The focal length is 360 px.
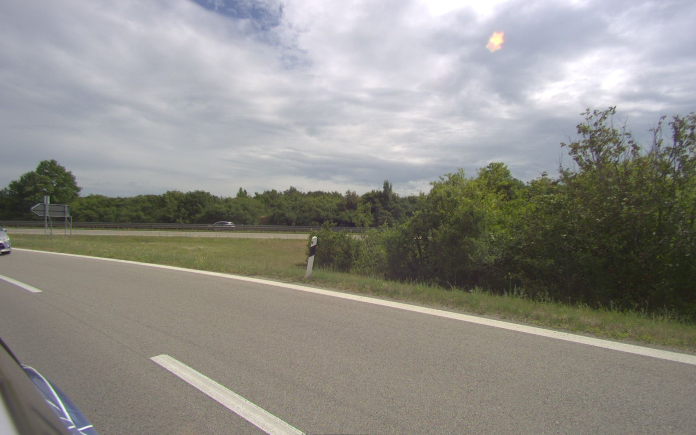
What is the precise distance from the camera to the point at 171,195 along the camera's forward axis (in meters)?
69.9

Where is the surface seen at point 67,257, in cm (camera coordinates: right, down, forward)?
(-1141, 168, 1504)

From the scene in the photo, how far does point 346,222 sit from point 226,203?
2556cm

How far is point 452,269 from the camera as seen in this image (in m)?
12.0

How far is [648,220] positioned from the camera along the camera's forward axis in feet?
27.8

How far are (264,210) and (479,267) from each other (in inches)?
2758

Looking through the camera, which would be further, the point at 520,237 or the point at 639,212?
the point at 520,237

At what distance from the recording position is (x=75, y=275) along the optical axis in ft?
33.2

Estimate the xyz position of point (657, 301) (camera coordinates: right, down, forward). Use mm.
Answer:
(7282, 1929, 8380)

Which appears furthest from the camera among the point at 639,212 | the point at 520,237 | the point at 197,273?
the point at 520,237

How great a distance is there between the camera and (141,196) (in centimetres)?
7103

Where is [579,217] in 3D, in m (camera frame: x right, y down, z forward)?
(6.02, 0.03, 9.18)

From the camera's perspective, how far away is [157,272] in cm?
1069

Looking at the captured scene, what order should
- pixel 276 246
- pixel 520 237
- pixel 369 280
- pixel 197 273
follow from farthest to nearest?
pixel 276 246 > pixel 369 280 > pixel 520 237 > pixel 197 273

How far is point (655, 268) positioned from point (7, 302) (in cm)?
1345

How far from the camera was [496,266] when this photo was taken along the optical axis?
1097 centimetres

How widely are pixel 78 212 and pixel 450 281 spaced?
73.5 metres

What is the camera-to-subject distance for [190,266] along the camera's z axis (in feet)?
37.7

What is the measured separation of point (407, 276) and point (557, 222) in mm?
5468

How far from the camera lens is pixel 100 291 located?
7.74 m

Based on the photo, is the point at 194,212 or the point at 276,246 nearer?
the point at 276,246

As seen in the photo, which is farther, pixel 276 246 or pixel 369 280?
pixel 276 246

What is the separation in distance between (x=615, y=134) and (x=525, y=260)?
3.77m
